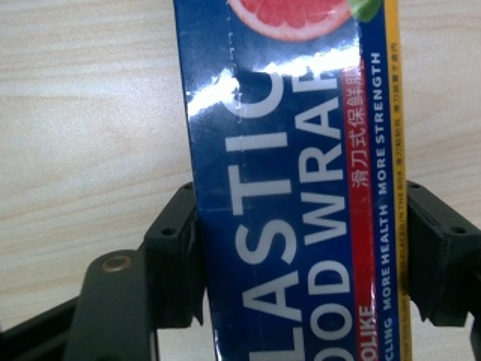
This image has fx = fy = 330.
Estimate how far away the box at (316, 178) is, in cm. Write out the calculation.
True span ≈ 5.0 cm
Opposite edges: (194, 183), (404, 175)
Span in pixels = √((404 − 194)² + (183 − 175)²) = 210 px
Distance = focal length × true span ÷ span in pixels = 330 × 5.0 ÷ 210 = 7.9 cm
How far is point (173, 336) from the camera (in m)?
0.126
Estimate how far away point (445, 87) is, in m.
0.130
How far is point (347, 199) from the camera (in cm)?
7.6
